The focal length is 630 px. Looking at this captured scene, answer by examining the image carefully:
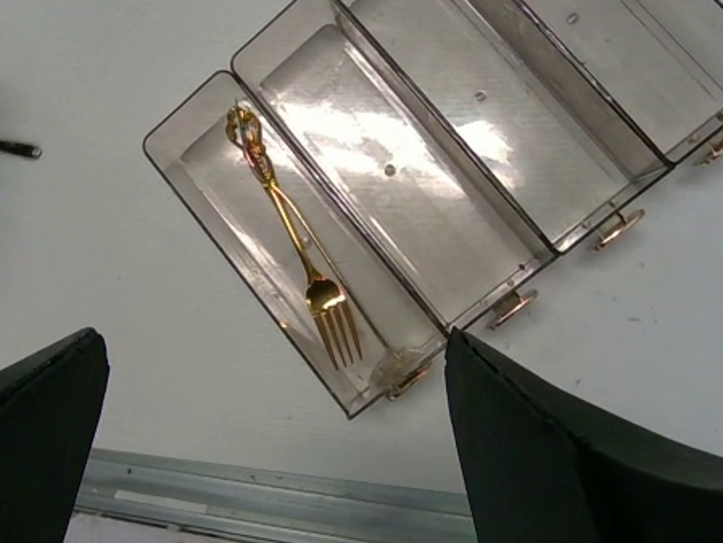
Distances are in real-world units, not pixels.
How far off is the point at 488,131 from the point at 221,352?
0.812ft

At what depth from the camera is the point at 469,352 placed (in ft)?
0.439

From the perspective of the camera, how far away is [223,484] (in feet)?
1.528

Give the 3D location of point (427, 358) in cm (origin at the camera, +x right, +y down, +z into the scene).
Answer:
(4.3, 5.8, 42.4)

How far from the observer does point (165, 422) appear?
46.8cm

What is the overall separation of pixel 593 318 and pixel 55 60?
1.458ft

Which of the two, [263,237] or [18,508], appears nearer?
[18,508]

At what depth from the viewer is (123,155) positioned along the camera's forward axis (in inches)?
18.52

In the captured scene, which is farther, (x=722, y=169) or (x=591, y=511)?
(x=722, y=169)

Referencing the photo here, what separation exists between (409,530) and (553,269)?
20.9cm

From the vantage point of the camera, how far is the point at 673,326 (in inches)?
17.05

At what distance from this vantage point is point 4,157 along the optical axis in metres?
0.480

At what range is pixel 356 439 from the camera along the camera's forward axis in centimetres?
45.4

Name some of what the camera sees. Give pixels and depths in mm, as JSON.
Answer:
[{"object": "gold fork", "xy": [301, 240], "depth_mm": 456}]

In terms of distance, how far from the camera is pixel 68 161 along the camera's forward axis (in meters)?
0.475

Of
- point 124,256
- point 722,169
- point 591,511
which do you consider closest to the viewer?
point 591,511

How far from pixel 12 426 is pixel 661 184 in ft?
1.410

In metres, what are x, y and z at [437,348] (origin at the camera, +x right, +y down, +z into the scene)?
(0.051, 0.053, 0.439)
